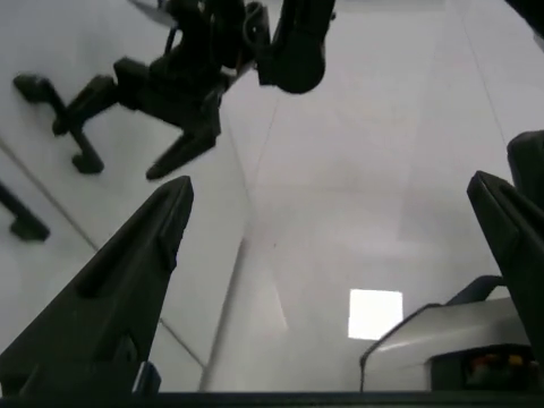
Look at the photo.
Query: Determine the distance from point <443, 156> to point <247, 248>. (Unit: centimeters) A rough figure will do. Digits only.
Result: 65
Query: Check which of point <304, 374> and point <443, 156> is farther from the camera.
Result: point <443, 156>
Query: Find the depth of point <247, 248>. (Unit: centimeters) A rough figure will do. Digits only.
Result: 95
Query: Estimate depth: point <280, 249>. (Unit: centimeters) A rough figure will do. Digits only.
Result: 95
